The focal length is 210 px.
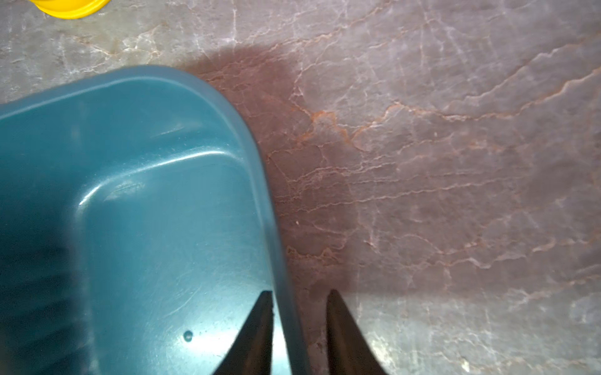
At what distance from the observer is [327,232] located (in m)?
0.13

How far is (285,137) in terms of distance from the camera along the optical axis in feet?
0.46

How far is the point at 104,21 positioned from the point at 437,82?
24.4 centimetres

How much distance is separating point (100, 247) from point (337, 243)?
0.16 m

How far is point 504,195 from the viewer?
0.411 feet

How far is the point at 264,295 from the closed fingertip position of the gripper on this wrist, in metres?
0.02

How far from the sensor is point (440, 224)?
0.13 metres

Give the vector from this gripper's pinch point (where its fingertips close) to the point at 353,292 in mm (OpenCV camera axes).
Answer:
(34, 11, 34)

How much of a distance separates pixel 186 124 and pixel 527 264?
20.4 cm

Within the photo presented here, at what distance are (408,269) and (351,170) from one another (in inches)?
2.58

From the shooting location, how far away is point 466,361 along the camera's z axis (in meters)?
0.12

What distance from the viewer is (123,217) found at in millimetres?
140

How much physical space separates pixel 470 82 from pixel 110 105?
195mm

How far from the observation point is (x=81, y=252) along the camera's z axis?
5.57 inches

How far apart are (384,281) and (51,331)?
20.6 centimetres

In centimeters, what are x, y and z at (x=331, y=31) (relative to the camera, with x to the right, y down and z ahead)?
(2.4, -9.6, 14.3)

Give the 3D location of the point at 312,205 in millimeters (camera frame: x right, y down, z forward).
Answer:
(10, 13, 135)

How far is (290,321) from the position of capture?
6.8 cm

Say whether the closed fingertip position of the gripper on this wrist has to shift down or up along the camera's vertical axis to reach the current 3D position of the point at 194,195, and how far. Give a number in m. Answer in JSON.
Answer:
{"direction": "up", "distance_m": 0.044}

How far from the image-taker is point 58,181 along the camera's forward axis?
0.12 metres

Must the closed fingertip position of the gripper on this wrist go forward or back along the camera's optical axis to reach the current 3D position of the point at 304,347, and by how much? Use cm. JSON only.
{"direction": "back", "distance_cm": 2.6}

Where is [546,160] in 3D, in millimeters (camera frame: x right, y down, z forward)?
(148, -13, 125)
